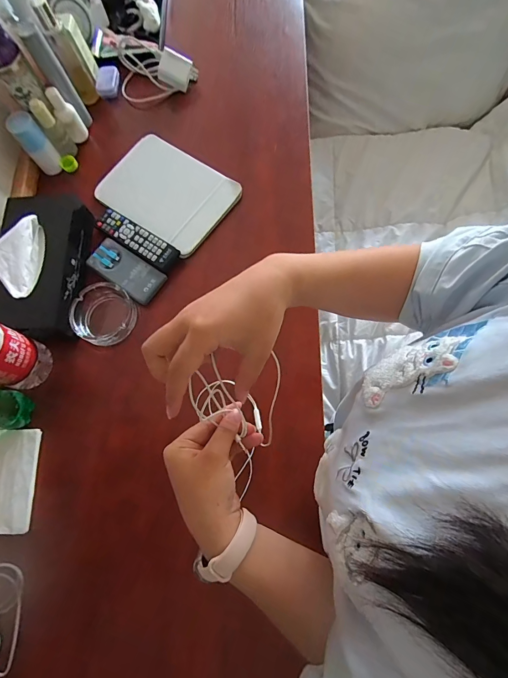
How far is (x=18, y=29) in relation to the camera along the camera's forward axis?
65.9 centimetres

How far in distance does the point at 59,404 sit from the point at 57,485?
133 mm

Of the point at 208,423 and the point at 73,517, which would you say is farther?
the point at 73,517

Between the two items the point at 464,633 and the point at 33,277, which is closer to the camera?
the point at 464,633

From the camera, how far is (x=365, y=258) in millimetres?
317

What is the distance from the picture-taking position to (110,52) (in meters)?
0.82

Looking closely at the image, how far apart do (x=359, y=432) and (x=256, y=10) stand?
1036 millimetres

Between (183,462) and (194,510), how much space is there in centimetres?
3.9

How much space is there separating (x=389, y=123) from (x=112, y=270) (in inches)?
38.00

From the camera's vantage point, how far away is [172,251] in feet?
2.04

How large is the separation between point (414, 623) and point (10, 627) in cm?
61.3

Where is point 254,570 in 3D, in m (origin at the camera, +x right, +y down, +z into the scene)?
(0.001, 0.188, 0.246)

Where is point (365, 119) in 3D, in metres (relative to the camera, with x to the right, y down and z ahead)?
(0.337, -0.641, 1.092)

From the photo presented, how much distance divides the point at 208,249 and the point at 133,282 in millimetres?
150

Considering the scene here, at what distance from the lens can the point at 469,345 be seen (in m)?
0.23

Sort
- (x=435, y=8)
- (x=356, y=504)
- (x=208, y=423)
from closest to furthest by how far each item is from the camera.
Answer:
1. (x=356, y=504)
2. (x=208, y=423)
3. (x=435, y=8)

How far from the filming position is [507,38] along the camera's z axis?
38.96 inches

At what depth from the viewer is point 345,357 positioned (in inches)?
33.60

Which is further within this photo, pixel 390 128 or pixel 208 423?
pixel 390 128

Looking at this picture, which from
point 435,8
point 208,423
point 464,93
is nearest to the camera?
point 208,423

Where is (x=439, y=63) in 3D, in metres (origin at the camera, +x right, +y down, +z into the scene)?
(0.517, -0.747, 1.024)

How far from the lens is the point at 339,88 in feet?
3.51

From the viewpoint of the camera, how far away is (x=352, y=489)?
0.23m
